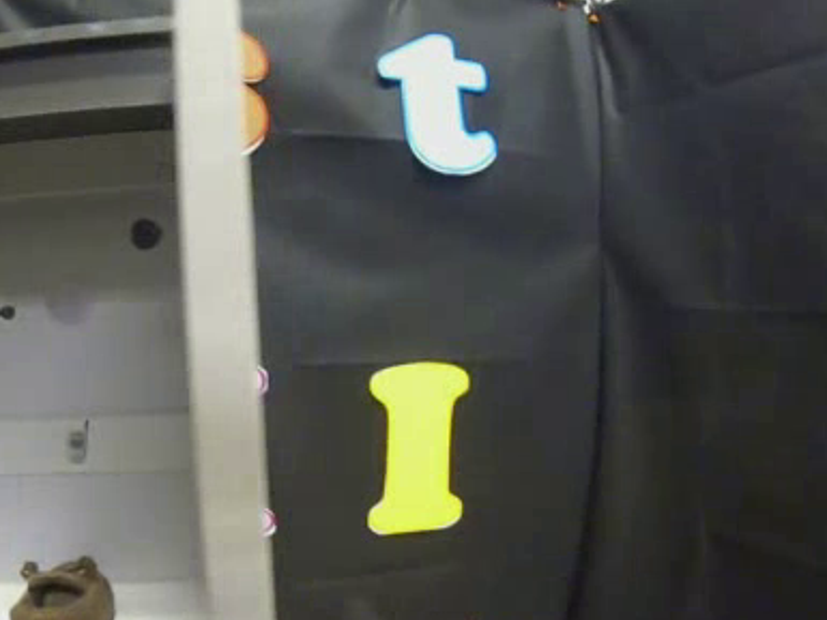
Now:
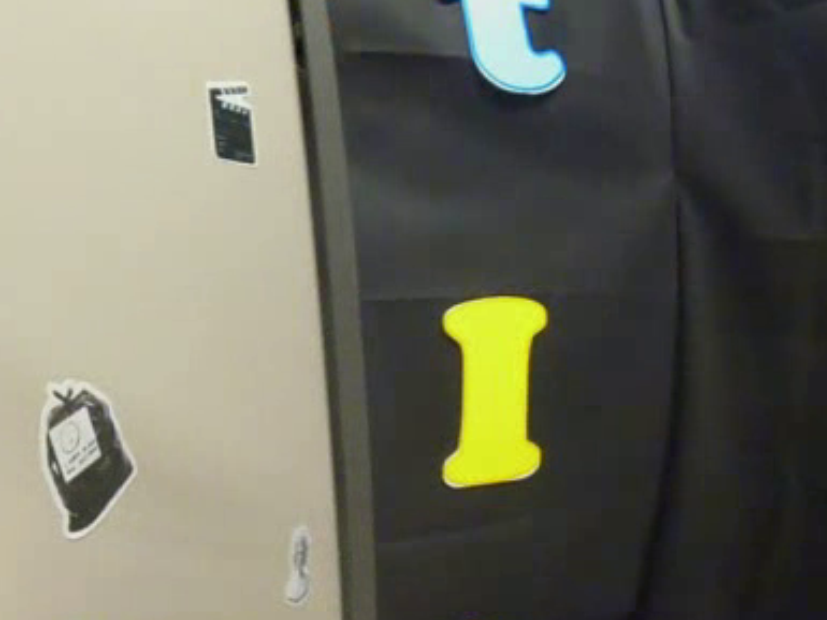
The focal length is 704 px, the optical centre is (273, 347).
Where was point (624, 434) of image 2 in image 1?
[543, 489]
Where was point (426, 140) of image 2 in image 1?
[361, 218]
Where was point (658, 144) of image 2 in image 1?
[584, 218]
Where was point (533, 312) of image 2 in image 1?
[457, 376]
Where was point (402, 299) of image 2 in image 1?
[332, 363]
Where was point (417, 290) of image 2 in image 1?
[347, 356]
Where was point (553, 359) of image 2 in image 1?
[475, 419]
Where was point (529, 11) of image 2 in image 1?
[466, 93]
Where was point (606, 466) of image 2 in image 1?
[526, 517]
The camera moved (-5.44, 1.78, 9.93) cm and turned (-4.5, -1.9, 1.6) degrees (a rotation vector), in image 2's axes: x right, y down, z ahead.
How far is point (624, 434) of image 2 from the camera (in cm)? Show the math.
Same point in image 1: (543, 489)
Lens distortion: too large to triangulate
Depth by eye ≈ 99.5 cm
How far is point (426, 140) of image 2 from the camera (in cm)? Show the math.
Same point in image 1: (361, 218)
Lens distortion: too large to triangulate
Depth by eye ≈ 94.3 cm
